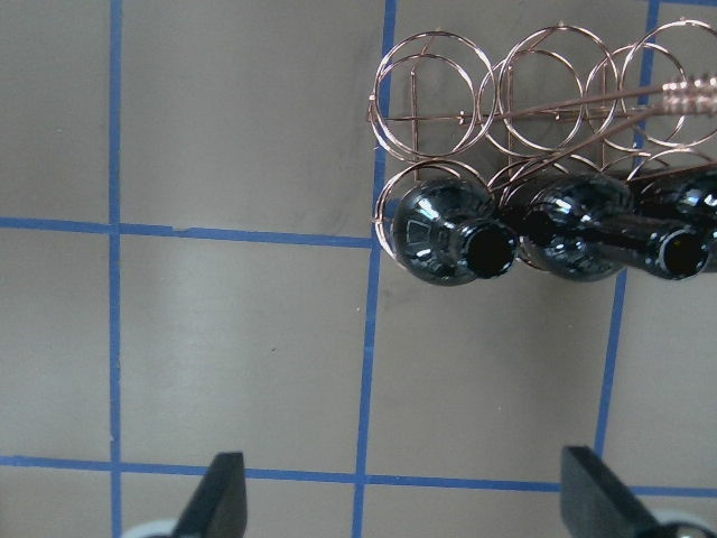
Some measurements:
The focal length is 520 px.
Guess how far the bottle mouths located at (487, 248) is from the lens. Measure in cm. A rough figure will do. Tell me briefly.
The range from the camera to the bottle mouths located at (487, 248) is 24 centimeters.
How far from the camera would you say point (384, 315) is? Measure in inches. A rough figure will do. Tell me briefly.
Looking through the camera, point (384, 315) is about 19 inches away.
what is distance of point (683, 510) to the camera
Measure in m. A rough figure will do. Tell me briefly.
Relative to the camera, point (683, 510) sits at a depth of 0.53 meters.
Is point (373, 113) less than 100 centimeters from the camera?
Yes.
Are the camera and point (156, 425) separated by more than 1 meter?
No.
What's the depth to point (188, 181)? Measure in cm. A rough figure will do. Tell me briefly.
From where the picture was taken, point (188, 181) is about 48 centimeters away.
